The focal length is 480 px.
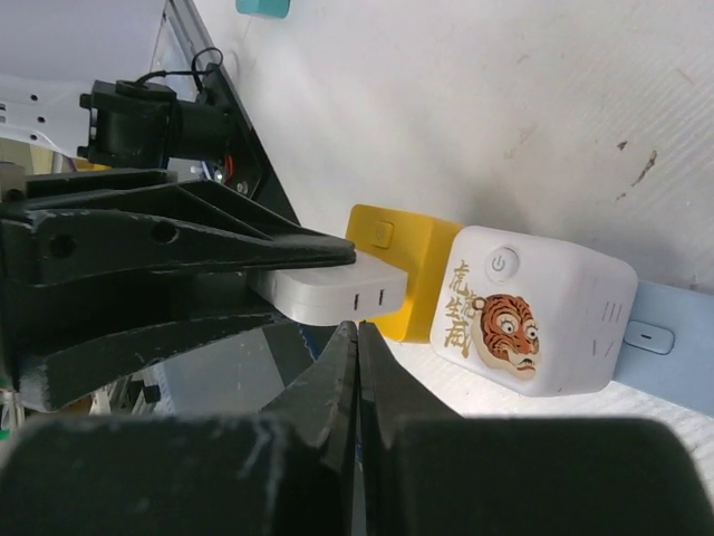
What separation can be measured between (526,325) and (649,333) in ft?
0.20

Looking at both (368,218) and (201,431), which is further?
(368,218)

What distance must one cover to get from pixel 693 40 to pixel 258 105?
383 mm

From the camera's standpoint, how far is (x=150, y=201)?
0.19 m

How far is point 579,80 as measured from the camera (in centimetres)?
23.5

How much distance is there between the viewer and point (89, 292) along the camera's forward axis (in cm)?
16.6

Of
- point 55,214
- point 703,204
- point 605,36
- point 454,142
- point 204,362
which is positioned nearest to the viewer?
point 55,214

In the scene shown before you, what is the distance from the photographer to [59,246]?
15.0cm

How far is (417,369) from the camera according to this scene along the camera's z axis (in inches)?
12.95

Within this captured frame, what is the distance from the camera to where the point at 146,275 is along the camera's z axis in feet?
0.58

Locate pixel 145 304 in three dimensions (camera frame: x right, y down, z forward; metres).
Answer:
(-0.080, 0.014, 0.183)

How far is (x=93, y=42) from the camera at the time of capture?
687mm

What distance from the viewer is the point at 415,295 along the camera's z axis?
205 millimetres

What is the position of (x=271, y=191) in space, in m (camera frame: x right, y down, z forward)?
(-0.084, -0.076, 0.475)

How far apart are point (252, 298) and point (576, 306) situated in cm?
12.2

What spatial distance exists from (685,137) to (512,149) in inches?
3.32

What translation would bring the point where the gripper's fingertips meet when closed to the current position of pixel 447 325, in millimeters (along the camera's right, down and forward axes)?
(36, 6, 48)

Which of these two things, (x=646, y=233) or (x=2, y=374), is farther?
(x=646, y=233)

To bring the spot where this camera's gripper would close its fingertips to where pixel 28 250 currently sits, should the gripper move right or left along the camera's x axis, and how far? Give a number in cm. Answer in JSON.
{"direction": "left", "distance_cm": 9.9}

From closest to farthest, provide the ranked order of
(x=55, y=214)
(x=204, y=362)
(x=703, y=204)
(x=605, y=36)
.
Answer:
(x=55, y=214) < (x=703, y=204) < (x=605, y=36) < (x=204, y=362)

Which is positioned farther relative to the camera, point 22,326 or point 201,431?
point 22,326

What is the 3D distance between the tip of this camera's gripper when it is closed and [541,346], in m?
0.07

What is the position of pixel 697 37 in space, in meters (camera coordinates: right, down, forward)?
(0.142, -0.096, 0.196)

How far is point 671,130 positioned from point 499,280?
0.11 meters

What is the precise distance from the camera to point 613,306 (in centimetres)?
18.0

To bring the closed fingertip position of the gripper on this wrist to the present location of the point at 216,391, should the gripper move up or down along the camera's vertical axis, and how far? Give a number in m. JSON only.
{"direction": "down", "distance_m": 0.138}

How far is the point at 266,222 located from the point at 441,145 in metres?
0.14
